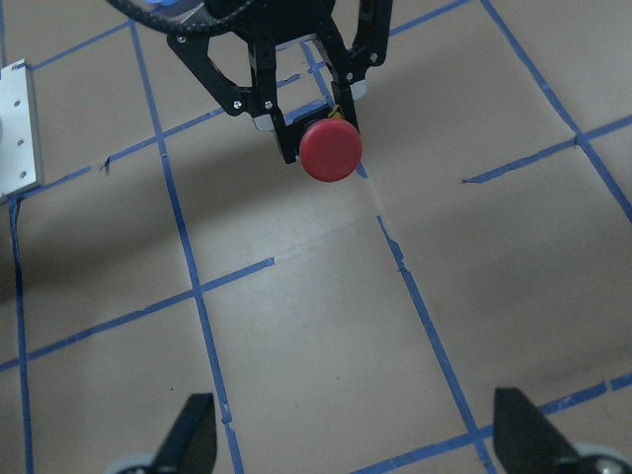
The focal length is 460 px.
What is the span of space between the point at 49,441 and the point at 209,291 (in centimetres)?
25.7

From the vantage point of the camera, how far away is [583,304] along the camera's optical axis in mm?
462

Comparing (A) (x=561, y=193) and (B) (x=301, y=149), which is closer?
(B) (x=301, y=149)

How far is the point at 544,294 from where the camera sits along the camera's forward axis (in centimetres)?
47.4

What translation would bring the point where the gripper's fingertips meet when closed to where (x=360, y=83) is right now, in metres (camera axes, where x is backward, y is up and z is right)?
(-0.180, 0.171, 0.020)

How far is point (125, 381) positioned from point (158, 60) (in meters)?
0.470

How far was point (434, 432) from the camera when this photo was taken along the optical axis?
455 millimetres

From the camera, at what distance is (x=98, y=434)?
530 mm

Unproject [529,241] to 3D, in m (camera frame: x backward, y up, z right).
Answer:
(-0.494, -0.005, 0.228)

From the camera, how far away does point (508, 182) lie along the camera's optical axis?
0.521 meters

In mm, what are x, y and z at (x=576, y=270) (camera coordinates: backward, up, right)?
(-474, -34, 267)

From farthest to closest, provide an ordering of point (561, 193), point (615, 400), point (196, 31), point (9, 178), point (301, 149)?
point (9, 178)
point (561, 193)
point (615, 400)
point (301, 149)
point (196, 31)

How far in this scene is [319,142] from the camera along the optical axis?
0.323m

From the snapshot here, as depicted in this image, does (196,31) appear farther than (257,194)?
No

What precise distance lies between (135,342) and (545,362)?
18.05 inches

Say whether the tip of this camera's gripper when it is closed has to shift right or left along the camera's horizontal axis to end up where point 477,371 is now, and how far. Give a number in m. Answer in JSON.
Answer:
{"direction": "right", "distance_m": 0.149}

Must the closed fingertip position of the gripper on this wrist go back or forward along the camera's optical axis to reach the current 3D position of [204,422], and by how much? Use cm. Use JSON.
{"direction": "back", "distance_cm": 2.7}

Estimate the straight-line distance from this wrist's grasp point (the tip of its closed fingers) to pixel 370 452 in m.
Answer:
0.344

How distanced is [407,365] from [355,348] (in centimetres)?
5.7

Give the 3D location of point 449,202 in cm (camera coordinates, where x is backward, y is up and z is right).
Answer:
(-52.8, 3.9, 15.1)

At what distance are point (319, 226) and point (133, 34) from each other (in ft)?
1.538

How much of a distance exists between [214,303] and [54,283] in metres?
0.236

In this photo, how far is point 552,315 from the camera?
46.6cm

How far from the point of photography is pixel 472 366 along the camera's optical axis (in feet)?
1.532

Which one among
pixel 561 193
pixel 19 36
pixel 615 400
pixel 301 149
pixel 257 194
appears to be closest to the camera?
pixel 301 149

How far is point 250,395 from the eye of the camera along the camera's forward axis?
0.507m

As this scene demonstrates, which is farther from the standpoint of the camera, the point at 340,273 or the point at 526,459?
the point at 340,273
